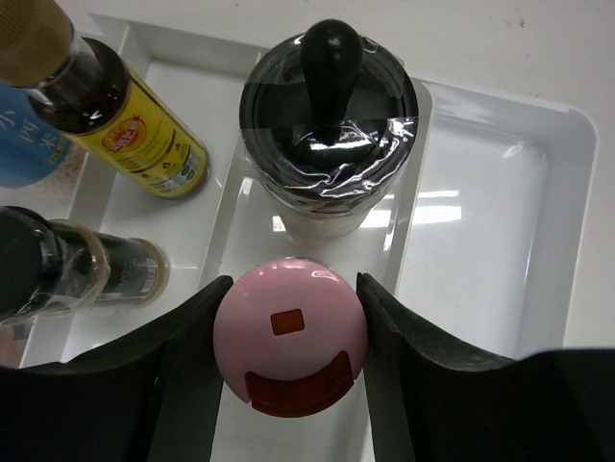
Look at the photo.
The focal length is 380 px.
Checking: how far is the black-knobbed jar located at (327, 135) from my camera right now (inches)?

4.8 in.

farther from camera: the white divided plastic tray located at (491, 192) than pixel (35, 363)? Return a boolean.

True

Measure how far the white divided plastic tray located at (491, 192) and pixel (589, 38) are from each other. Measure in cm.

13.1 cm.

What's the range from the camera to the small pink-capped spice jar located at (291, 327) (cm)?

11.1 cm.

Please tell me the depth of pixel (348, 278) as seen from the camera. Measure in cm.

23.0 cm.

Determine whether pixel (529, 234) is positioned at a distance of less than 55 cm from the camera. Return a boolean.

True

